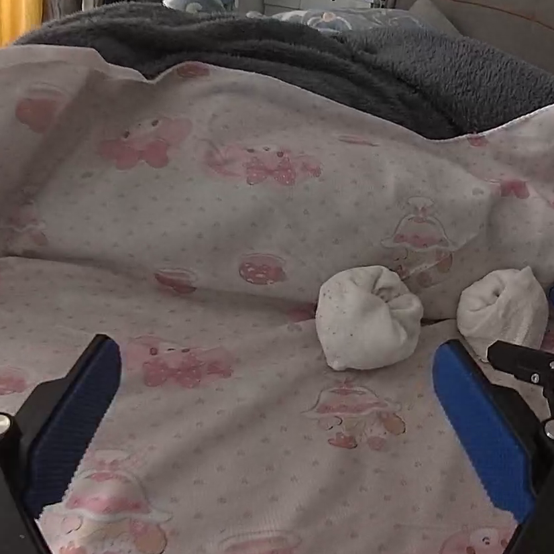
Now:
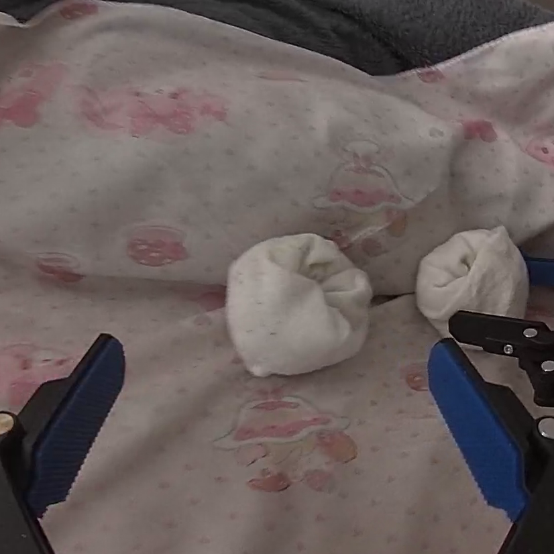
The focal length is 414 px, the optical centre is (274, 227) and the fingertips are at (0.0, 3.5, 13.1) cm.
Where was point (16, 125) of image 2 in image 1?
[149, 165]
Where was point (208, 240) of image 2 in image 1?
[303, 267]
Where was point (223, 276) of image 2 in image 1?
[312, 295]
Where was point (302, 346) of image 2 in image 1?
[371, 346]
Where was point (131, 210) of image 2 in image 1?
[244, 241]
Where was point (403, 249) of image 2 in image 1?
[448, 283]
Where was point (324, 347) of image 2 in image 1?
[387, 348]
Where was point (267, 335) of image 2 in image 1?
[347, 336]
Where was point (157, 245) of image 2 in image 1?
[263, 268]
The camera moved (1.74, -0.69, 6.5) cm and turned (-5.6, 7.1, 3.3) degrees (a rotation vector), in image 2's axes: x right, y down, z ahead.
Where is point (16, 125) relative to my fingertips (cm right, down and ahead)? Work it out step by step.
Same point in image 1: (149, 165)
Lens distortion: too large to triangulate
Depth ≈ 18.3 cm
Right of the camera ≈ -13.7 cm
Down from the camera ≈ -5.4 cm
Offset = (right, down, depth) - fingertips = (-13.7, -5.4, 18.3) - (0.0, 3.5, 13.1) = (-13.7, -8.9, 5.2) cm
Between the fingers? no
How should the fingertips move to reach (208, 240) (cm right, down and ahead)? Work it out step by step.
Same point in image 1: (303, 267)
Lens distortion: small
With the camera's turn undone = (303, 267) rotated by (5.6, -7.1, -3.3) degrees = (253, 226)
Disparity in x = 253 - 208 = 45 px
Pixels from centre = 253 - 274 = -21 px
Depth = (focal length * move right - pixels from centre * move ahead) / disparity = (414 * 1.74 - (-21) * 6.5) / 45 = (720.36 - (-136.5)) / 45 = 856.86 / 45 = 19.0 cm
Right of the camera = (x - centre x) * depth / focal length = (208 - 274) * 19.0 / 414 = -3.0 cm
Down from the camera = (y - centre y) * depth / focal length = (240 - 227) * 19.0 / 414 = 0.6 cm
Offset = (right, down, depth) - fingertips = (-3.0, 0.6, 19.0) - (0.0, 3.5, 13.1) = (-3.0, -2.9, 5.9) cm
Between the fingers? no
